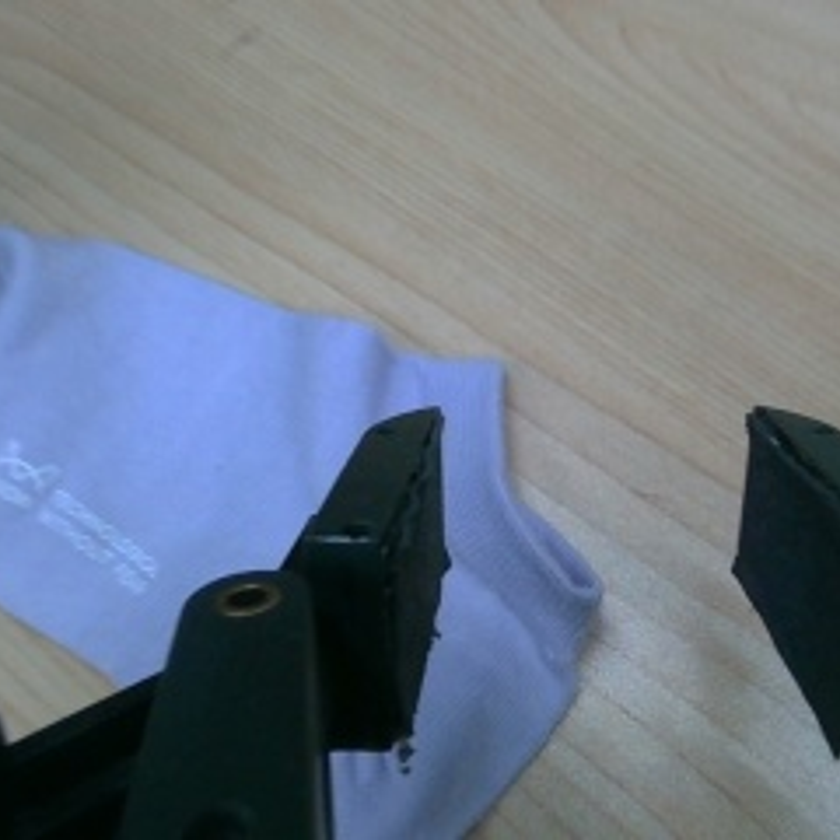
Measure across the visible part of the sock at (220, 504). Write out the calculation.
Actual span: about 8.2 cm
Opposite edges: (105, 675), (345, 322)
Apparent span = sqrt((345 - 105)^2 + (675 - 322)^2) = 427 px
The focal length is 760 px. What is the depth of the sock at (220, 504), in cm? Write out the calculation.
Depth = focal length * actual span / apparent span = 760 * 8.2 / 427 = 14.6 cm
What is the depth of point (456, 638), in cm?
13.4
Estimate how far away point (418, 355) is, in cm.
16.6
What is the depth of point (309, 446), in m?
0.152
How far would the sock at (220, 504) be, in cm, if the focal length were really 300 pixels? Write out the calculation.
Depth = focal length * actual span / apparent span = 300 * 8.2 / 427 = 5.8 cm
